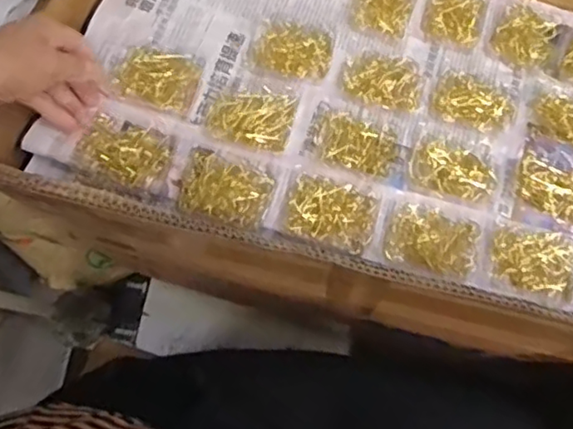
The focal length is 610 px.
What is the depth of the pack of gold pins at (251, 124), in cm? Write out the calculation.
Opposite edges: (204, 121), (293, 120)
Physical span ≈ 7.4 cm
Apparent span = sqrt((293 - 204)^2 + (121 - 120)^2) = 89 px
Depth = focal length * physical span / apparent span = 610 * 7.4 / 89 = 50.7 cm
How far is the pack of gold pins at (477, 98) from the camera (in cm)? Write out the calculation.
Opposite edges: (433, 89), (512, 115)
Physical span ≈ 7.2 cm
Apparent span = sqrt((512 - 433)^2 + (115 - 89)^2) = 83 px
Depth = focal length * physical span / apparent span = 610 * 7.2 / 83 = 52.9 cm
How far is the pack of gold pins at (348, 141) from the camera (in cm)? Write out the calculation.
Opposite edges: (308, 130), (401, 158)
Physical span ≈ 8.1 cm
Apparent span = sqrt((401 - 308)^2 + (158 - 130)^2) = 97 px
Depth = focal length * physical span / apparent span = 610 * 8.1 / 97 = 50.9 cm
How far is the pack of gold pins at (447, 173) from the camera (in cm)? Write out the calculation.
Opposite edges: (409, 158), (496, 181)
Physical span ≈ 7.5 cm
Apparent span = sqrt((496 - 409)^2 + (181 - 158)^2) = 90 px
Depth = focal length * physical span / apparent span = 610 * 7.5 / 90 = 50.8 cm
